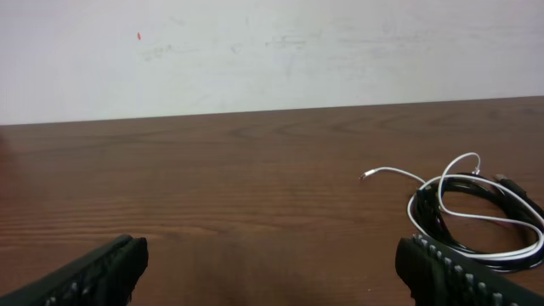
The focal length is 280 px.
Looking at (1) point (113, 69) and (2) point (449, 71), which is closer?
(1) point (113, 69)

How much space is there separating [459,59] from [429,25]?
0.113 meters

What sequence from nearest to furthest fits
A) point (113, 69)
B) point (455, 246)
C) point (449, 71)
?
point (455, 246) → point (113, 69) → point (449, 71)

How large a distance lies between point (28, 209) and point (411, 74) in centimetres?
72.1

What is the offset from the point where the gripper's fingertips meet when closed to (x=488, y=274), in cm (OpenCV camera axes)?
(5.7, -0.2, -2.4)

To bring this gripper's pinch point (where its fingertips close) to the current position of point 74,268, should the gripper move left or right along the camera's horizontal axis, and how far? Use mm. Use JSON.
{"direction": "left", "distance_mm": 48}

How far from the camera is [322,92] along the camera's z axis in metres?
0.613

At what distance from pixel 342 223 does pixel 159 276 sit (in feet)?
0.675

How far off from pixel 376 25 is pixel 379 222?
0.413m

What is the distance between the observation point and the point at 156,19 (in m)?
0.518

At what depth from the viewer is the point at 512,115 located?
566 mm

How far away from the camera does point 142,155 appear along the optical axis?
0.473 m

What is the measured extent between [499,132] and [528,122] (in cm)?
8.9

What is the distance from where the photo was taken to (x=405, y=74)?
23.85 inches

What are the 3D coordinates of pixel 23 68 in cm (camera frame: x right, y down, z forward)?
(-49.9, -16.9, 54.5)

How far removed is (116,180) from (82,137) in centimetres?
20.0

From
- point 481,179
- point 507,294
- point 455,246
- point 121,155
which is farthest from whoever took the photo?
point 121,155

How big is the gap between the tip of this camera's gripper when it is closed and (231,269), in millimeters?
206

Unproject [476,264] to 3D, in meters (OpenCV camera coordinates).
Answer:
(0.056, 0.031, 0.075)

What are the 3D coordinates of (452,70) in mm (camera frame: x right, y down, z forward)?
(397, -185, 608)

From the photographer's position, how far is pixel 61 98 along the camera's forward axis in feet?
1.899

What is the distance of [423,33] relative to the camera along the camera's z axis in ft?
1.853

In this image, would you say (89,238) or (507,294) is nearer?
(507,294)

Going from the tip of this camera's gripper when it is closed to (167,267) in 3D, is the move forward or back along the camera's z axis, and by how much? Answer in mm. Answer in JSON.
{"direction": "forward", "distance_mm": 187}

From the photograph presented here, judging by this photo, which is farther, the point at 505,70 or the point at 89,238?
the point at 505,70

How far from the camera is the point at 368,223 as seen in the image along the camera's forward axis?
0.327 metres

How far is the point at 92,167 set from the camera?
1.457 feet
